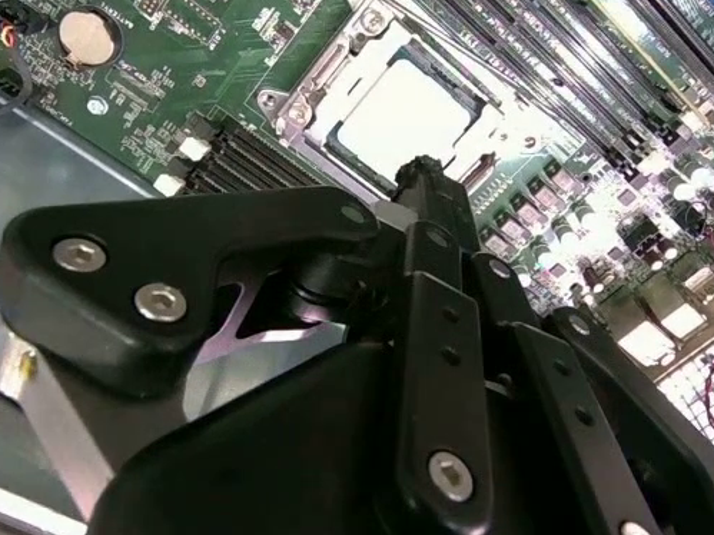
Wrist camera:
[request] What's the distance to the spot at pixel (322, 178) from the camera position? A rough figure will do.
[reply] 25 centimetres
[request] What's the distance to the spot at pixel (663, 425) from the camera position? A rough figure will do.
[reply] 10 centimetres
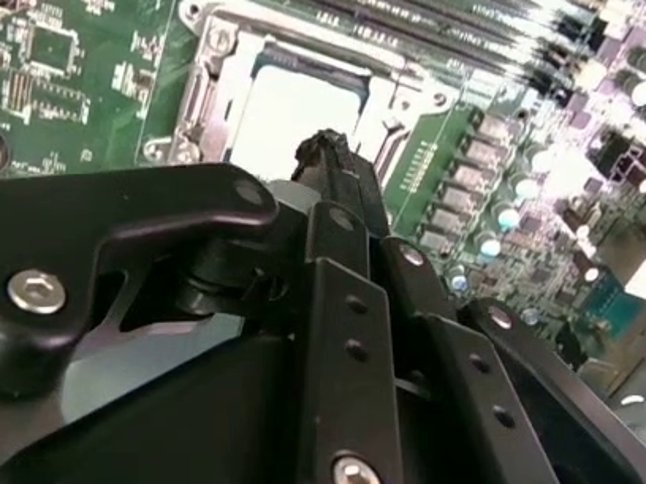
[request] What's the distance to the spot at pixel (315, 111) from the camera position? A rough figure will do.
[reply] 23 centimetres
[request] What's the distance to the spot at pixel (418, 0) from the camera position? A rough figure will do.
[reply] 21 centimetres
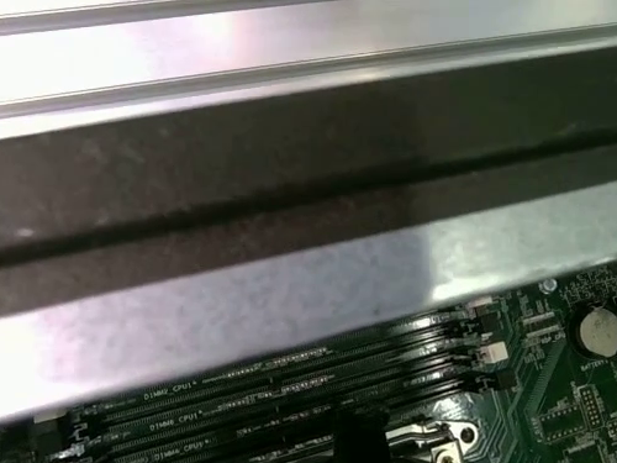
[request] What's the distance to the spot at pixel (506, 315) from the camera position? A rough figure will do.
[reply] 19 centimetres
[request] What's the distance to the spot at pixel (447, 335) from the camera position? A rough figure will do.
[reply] 18 centimetres
